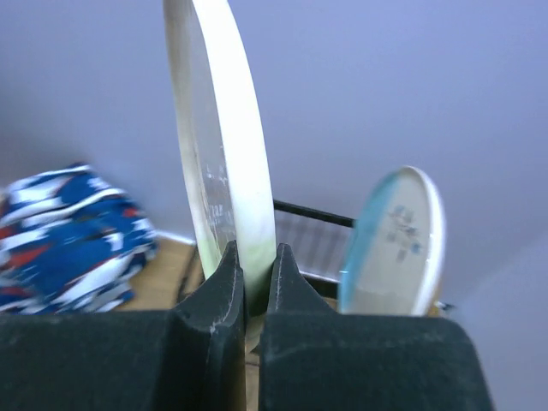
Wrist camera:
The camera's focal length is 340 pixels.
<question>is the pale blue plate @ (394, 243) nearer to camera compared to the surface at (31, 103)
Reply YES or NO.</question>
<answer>YES.</answer>
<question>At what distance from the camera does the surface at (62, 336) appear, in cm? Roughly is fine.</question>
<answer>The depth is 3cm.</answer>
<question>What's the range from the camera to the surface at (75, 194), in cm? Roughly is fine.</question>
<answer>I'd estimate 56cm.</answer>
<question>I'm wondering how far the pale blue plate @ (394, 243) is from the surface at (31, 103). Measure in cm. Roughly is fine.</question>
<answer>58cm or so.</answer>
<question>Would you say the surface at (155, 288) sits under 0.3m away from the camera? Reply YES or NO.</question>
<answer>NO.</answer>
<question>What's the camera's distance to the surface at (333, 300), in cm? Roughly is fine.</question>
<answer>Around 65cm.</answer>
